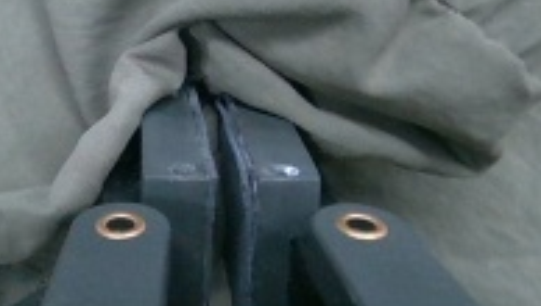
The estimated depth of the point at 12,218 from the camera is 89 mm.
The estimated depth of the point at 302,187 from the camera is 83 mm.
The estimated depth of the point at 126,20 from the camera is 109 mm.
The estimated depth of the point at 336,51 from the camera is 103 mm.
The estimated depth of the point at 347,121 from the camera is 107 mm.
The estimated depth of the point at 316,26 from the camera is 103 mm.
